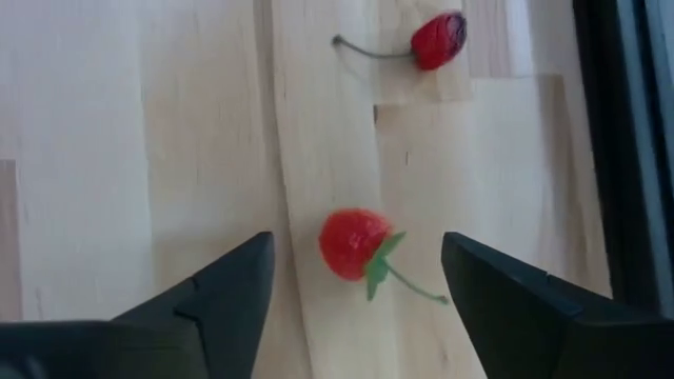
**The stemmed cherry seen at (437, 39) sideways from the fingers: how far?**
2.7 cm to the right

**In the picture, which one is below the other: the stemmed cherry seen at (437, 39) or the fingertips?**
the fingertips

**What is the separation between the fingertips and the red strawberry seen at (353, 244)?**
0.8 cm

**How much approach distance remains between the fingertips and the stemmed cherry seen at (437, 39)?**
4.3 cm

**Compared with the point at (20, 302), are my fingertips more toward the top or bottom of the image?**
top

